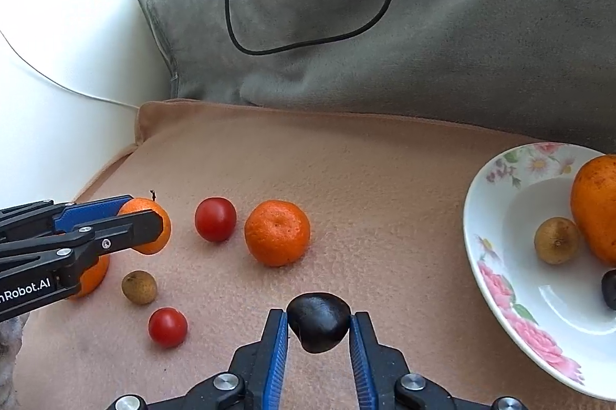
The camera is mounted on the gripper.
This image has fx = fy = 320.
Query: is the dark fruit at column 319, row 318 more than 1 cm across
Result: yep
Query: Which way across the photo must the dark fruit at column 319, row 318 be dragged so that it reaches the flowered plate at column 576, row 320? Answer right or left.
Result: right
